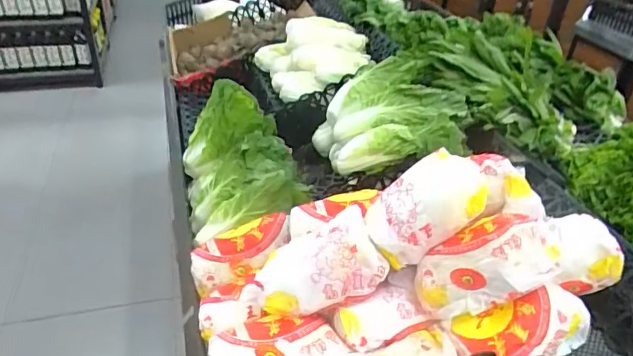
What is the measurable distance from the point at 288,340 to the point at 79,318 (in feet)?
4.974

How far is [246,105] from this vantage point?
43.88 inches

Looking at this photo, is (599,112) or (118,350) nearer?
(599,112)

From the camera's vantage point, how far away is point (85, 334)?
1855 mm

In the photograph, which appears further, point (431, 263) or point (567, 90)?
point (567, 90)

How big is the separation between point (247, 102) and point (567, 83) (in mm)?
907

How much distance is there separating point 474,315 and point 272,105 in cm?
82.4

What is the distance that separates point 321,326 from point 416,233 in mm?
184

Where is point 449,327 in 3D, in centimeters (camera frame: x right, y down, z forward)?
(18.0, 20.3, 68.3)

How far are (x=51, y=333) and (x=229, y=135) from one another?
1285 millimetres

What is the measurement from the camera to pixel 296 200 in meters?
0.872

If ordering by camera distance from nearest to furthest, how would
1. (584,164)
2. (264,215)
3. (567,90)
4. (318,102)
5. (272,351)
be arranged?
(272,351), (264,215), (584,164), (318,102), (567,90)

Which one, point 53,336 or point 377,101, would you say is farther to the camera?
point 53,336

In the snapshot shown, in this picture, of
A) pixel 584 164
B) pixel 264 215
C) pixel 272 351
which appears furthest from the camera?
pixel 584 164

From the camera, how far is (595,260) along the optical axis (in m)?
0.679

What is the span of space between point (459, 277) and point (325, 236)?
186 mm

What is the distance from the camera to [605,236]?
27.12 inches

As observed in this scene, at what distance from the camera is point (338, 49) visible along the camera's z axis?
1.575m

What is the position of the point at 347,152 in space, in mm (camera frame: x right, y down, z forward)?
(59, -48, 947)

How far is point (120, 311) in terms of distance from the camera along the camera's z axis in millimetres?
1907

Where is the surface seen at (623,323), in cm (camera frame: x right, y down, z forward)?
(42.5, 20.1, 69.5)

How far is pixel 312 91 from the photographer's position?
128.0 cm

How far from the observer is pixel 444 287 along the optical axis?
2.210 ft
